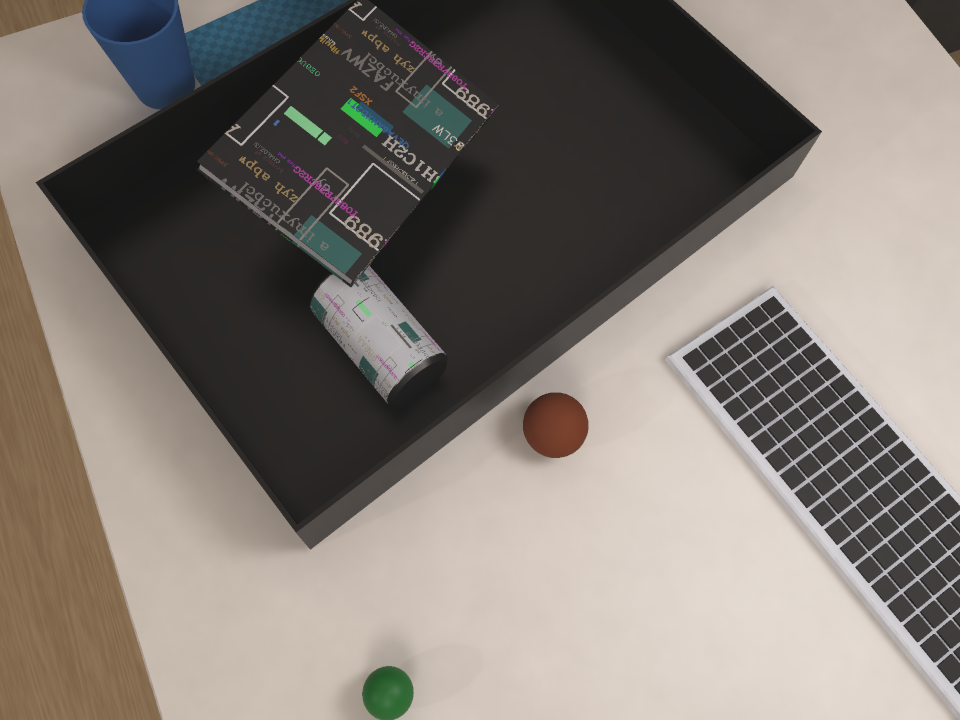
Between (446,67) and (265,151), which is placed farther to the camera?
(446,67)

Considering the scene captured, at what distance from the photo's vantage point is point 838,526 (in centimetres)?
74.3

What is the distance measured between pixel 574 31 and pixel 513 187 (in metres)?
0.21

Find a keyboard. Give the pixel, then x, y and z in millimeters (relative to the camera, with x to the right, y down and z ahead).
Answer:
(839, 474), at (312, 99, 760)

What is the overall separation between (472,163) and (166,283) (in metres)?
0.32

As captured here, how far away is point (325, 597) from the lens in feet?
2.37

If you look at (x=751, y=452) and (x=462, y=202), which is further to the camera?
(x=462, y=202)

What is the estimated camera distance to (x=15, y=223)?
0.84 m

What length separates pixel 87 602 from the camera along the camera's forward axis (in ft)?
4.55

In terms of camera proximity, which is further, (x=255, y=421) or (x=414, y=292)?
(x=414, y=292)

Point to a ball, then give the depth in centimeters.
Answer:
(387, 693), 66.0 centimeters

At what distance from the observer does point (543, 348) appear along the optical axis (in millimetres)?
745

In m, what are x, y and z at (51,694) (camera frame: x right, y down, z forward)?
(-0.654, 0.510, 1.334)

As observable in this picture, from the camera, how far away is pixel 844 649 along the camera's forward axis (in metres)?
0.72

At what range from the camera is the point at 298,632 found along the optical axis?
71.2cm

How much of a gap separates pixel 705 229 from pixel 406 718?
499mm

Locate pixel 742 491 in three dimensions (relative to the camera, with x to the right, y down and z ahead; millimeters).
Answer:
(231, 116, 769)

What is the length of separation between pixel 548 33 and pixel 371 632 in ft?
2.11

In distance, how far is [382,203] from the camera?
0.77 m
